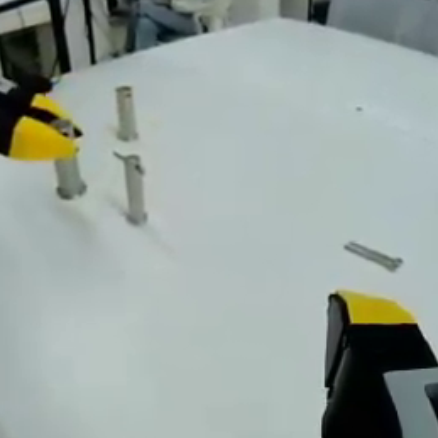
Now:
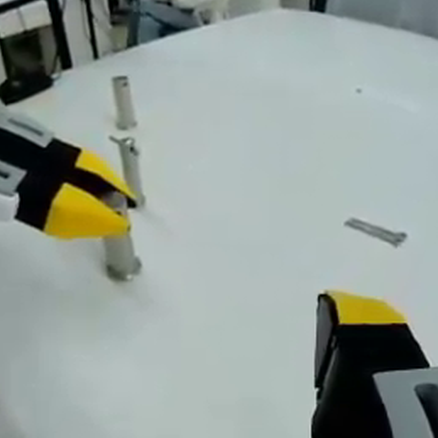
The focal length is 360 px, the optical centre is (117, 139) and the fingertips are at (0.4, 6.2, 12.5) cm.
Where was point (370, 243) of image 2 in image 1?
[367, 267]
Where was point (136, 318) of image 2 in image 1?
[131, 326]
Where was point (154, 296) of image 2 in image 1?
[151, 307]
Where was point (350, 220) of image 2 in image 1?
[349, 244]
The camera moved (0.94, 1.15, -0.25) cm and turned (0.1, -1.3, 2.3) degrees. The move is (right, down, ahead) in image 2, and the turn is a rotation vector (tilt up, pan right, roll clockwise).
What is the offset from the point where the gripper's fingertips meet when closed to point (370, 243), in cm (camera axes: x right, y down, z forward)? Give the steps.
In image 1: (367, 267)
Lens distortion: too large to triangulate
Estimated depth ≈ 21.8 cm
Right of the camera ≈ 19.4 cm
Down from the camera ≈ 8.0 cm
From the fingertips = (right, down, depth) - fingertips = (19.4, 8.0, 21.8) - (0.4, 6.2, 12.5) = (19.0, 1.8, 9.3) cm
If I closed now, would that point be between the fingertips? no
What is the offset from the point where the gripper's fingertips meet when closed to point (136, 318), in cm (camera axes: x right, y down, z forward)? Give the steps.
In image 1: (131, 326)
Lens distortion: too large to triangulate
Estimated depth ≈ 20.8 cm
Right of the camera ≈ 1.2 cm
Down from the camera ≈ 11.3 cm
From the fingertips = (right, down, depth) - fingertips = (1.2, 11.3, 20.8) - (0.4, 6.2, 12.5) = (0.8, 5.1, 8.3) cm
If I closed now, would that point be between the fingertips? no
